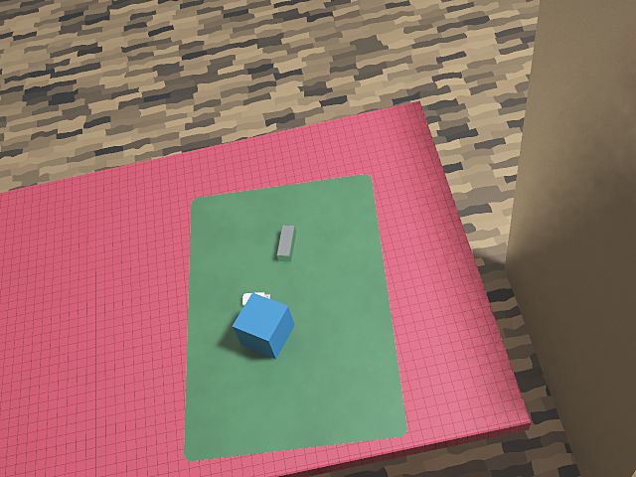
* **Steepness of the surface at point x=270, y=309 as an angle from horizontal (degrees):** 0 deg
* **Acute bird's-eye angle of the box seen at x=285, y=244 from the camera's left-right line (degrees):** 83 deg
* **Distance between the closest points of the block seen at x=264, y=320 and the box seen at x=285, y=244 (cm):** 8.6 cm
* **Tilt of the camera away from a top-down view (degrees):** 35 deg
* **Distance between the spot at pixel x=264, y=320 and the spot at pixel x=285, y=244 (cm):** 15.0 cm
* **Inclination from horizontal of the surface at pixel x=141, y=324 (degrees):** 0 deg
